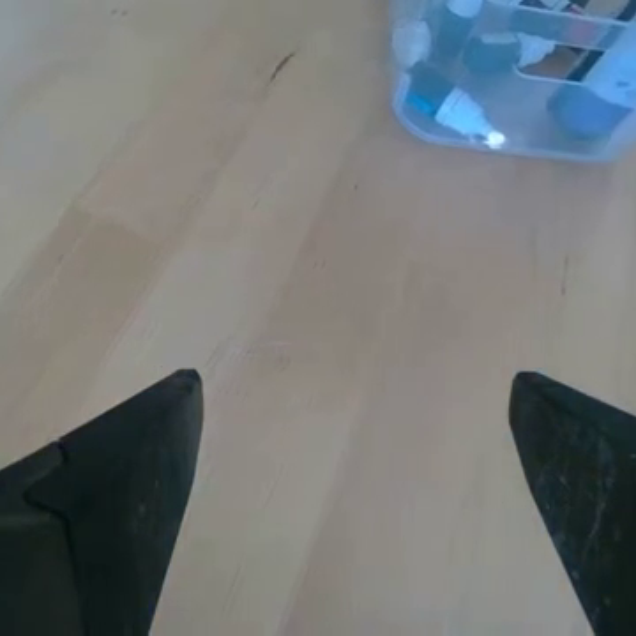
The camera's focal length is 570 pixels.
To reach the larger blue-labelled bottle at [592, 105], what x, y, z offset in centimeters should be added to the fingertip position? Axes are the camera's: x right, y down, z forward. (11.9, -11.4, 14.4)
